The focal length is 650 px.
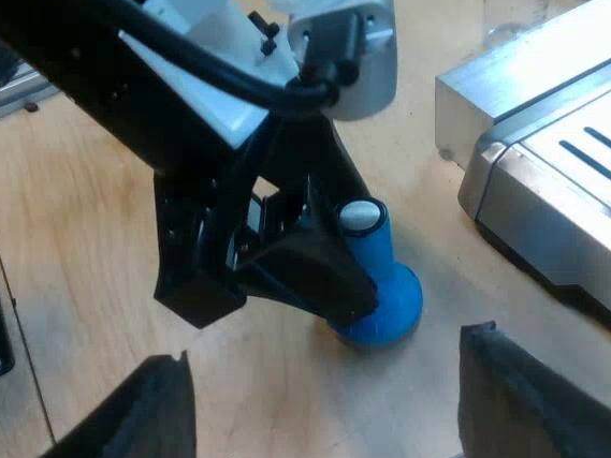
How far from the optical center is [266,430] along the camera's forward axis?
297mm

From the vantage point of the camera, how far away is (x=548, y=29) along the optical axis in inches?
15.15

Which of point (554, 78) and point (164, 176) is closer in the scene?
point (164, 176)

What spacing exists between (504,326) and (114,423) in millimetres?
252

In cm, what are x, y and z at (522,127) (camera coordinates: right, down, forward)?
(10.8, -5.1, 32.7)

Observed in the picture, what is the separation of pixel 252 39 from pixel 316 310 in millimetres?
108

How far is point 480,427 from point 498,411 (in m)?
0.012

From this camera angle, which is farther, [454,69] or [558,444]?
[454,69]

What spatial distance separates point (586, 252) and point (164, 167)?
0.591ft

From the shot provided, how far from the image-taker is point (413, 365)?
1.008 feet

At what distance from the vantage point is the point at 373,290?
26.5 centimetres

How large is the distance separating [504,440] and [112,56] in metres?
0.158

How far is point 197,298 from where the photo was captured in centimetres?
19.1

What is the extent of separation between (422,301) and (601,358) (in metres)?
0.085

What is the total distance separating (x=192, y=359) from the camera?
329mm

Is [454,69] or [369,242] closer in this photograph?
[369,242]

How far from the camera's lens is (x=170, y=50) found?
142mm

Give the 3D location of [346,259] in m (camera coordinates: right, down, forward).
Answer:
(0.016, 0.011, 0.249)

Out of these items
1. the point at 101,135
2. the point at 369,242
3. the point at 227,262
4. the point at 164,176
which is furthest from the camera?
the point at 101,135

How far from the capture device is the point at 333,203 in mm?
306

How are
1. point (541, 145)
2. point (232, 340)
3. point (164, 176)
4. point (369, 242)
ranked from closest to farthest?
point (164, 176) < point (369, 242) < point (541, 145) < point (232, 340)

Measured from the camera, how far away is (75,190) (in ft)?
1.426

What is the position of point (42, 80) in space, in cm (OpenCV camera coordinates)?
(-20.0, -11.3, 50.8)
